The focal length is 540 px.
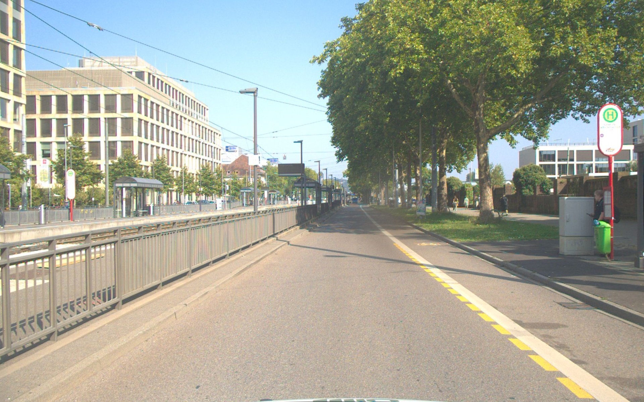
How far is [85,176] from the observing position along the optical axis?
57.8m

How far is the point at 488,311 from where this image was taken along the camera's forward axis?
7898mm

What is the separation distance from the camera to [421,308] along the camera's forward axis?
8132mm

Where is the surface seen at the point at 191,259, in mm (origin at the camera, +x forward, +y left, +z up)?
(9388, 2349, -1016)

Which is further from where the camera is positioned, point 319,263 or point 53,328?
point 319,263

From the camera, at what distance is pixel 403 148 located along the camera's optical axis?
5971 centimetres

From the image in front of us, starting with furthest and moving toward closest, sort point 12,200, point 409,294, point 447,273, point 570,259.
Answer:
point 12,200
point 570,259
point 447,273
point 409,294

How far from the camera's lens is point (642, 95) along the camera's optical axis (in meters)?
28.0

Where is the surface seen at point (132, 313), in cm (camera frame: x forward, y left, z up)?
(661, 237, -134)

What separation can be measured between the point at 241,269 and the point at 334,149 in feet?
155

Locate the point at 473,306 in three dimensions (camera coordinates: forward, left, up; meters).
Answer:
(8.31, -2.25, -1.59)

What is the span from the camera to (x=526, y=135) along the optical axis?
133 feet

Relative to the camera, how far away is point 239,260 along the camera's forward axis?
500 inches

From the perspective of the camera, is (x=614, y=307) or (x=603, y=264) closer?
(x=614, y=307)

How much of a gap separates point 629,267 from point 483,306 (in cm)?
543

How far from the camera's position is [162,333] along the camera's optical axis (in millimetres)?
6199

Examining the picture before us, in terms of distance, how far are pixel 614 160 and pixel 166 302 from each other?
10.8 meters

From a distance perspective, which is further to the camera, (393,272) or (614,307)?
(393,272)

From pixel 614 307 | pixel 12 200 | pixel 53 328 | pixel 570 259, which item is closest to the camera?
pixel 53 328

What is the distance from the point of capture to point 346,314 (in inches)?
298

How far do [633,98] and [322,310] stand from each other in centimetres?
2689

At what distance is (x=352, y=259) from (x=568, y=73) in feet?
68.8

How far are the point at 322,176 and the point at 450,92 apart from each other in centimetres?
2347
